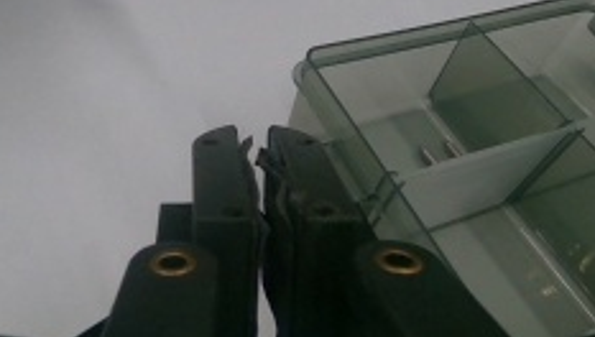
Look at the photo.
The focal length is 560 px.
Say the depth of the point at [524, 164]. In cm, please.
17.6 centimetres

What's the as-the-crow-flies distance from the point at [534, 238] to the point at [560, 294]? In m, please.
0.019 metres

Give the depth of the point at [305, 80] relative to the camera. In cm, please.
16.5 centimetres

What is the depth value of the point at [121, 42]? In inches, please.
8.4 inches

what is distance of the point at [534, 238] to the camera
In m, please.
0.196 metres

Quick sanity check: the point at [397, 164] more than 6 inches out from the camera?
yes

